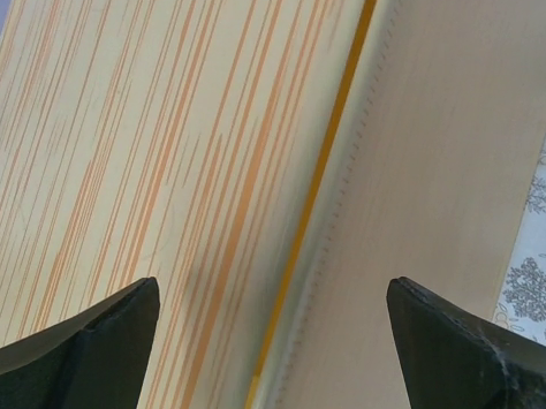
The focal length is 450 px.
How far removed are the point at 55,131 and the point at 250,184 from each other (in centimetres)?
14.6

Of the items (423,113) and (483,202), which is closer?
(423,113)

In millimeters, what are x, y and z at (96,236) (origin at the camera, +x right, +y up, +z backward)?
(-76, -14, -194)

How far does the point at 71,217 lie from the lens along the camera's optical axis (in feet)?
0.69

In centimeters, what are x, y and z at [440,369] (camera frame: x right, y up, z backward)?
(3.8, -3.7, -10.0)

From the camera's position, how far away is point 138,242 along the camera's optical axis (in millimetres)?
175

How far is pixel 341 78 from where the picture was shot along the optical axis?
13.6 centimetres

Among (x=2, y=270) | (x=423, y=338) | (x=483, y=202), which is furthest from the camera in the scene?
(x=483, y=202)

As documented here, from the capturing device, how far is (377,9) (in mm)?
139

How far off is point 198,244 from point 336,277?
48 millimetres

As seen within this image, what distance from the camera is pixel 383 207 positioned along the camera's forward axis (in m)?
0.16

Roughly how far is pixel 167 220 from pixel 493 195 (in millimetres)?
215

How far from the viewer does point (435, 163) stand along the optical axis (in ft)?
0.65

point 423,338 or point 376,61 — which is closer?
point 423,338

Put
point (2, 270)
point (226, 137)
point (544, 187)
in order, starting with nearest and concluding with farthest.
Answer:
1. point (226, 137)
2. point (2, 270)
3. point (544, 187)

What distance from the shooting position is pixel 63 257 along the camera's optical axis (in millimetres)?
208

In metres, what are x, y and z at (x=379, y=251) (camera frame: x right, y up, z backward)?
(0.040, -0.018, -0.167)

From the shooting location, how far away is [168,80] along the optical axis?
0.18 meters

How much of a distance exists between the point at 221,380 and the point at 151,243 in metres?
0.06

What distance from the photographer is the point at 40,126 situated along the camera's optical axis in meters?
0.25

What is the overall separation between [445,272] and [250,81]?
148 mm

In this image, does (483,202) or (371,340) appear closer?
(371,340)
